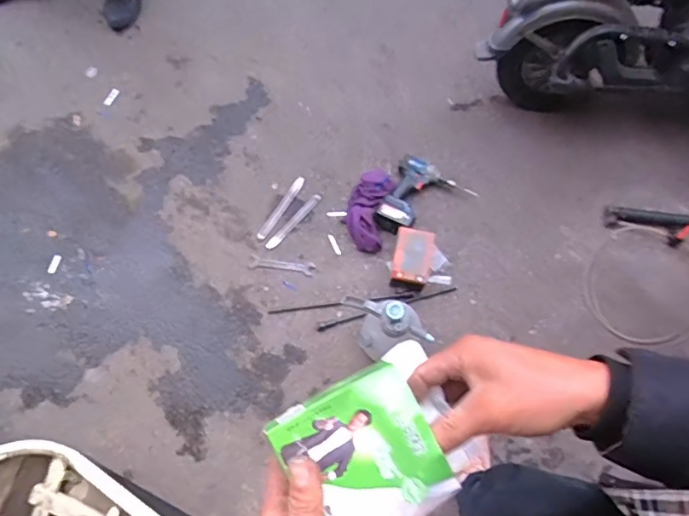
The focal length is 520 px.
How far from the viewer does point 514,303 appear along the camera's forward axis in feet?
4.928

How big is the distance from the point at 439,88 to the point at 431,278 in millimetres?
653

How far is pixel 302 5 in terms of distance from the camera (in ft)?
5.834

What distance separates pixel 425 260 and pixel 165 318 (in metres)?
0.763

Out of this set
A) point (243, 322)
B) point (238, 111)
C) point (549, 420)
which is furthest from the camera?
point (238, 111)

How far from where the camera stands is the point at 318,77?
5.654ft

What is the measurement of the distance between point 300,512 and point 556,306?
4.358 feet

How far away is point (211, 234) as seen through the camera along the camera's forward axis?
1548 mm

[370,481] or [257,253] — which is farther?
[257,253]

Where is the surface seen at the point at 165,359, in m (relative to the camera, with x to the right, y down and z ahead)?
(-0.493, 0.281, 1.443)

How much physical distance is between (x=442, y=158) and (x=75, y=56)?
1.275 meters

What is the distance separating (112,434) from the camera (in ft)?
4.573

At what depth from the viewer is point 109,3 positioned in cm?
168.7

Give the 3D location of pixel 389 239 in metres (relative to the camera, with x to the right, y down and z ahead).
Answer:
(0.130, -0.053, 1.513)

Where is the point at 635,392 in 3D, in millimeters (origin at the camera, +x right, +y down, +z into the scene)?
(195, 90, 350)

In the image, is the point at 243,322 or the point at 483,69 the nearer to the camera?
the point at 243,322

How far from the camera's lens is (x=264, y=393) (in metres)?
1.423

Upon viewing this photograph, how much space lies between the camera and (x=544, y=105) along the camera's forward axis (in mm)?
1611

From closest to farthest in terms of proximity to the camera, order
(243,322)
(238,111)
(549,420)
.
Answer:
(549,420)
(243,322)
(238,111)

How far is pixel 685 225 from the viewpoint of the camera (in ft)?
5.106

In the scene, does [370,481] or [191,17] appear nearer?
[370,481]

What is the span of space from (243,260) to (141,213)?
0.346 m

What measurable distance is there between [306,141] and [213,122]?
0.298 m
